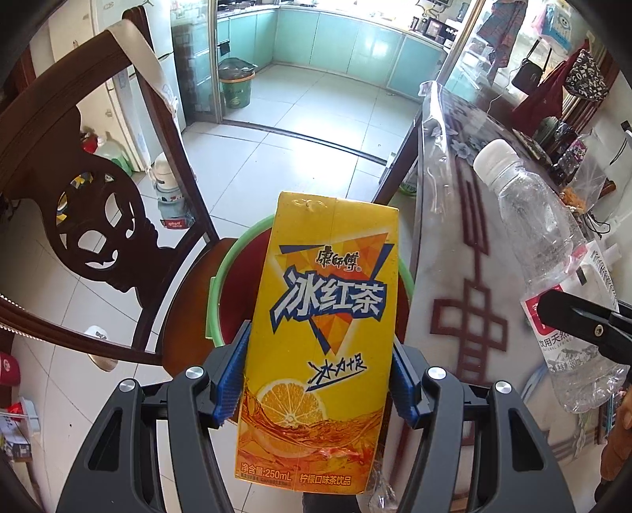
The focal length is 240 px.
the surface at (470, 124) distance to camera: 0.401 m
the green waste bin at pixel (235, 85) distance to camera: 1.283 m
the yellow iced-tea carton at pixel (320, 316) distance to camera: 0.089 m
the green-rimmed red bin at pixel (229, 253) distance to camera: 0.270 m
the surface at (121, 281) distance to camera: 0.304 m
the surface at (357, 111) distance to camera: 1.638 m
